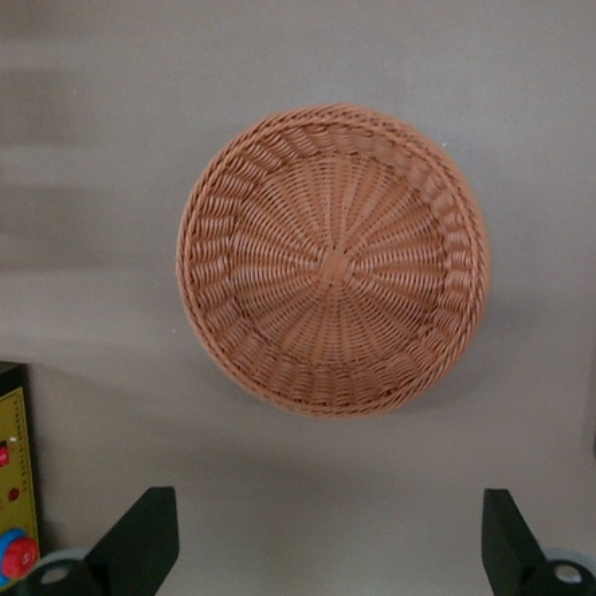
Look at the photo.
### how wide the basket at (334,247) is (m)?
0.288 meters

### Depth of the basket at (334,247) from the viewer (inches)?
20.5 inches

